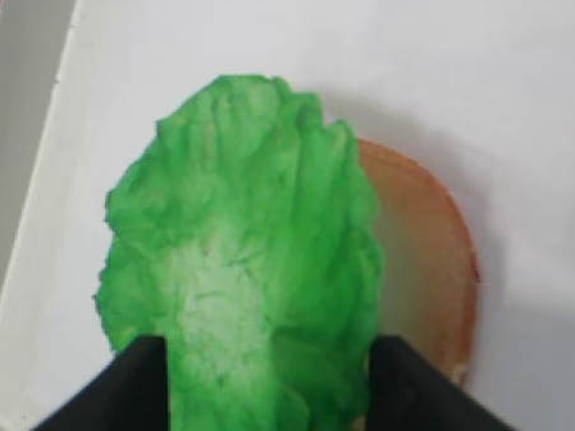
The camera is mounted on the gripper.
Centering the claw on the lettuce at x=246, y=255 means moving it 0.4 cm left and 2.5 cm up.
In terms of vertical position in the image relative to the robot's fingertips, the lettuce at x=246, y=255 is further up.
